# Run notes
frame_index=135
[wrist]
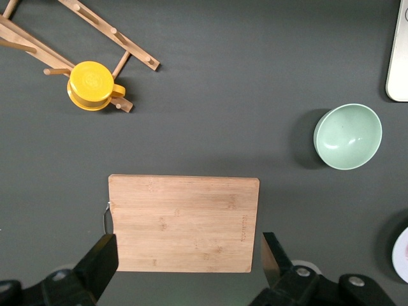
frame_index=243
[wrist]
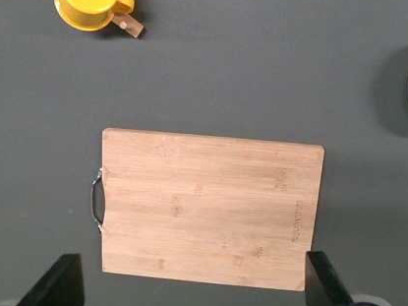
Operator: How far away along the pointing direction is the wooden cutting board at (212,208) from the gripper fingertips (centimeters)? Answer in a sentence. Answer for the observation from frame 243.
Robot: I'd say 41.9 cm.
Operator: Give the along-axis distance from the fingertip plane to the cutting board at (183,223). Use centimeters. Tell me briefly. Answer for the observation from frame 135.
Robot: About 39.3 cm, forward only.
